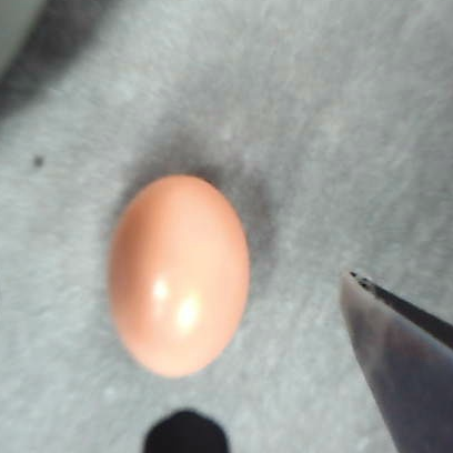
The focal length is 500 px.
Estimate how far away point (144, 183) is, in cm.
17.8
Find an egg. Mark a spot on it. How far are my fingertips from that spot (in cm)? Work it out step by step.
Where the fingertips would meet: pixel (179, 282), depth: about 13.4 cm
Egg: pixel (179, 257), depth: about 13.9 cm
Ahead = object depth - fingertip depth = 13.9 - 13.4 = 0.5 cm
Right of the fingertips: about 0.0 cm
Down from the fingertips: about -0.6 cm
Straight-line distance = sqrt(ahead^2 + right^2 + down^2) = sqrt(0.5^2 + 0.0^2 + (-0.6)^2) = 0.8 cm
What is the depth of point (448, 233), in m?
0.17
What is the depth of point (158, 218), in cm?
14.3
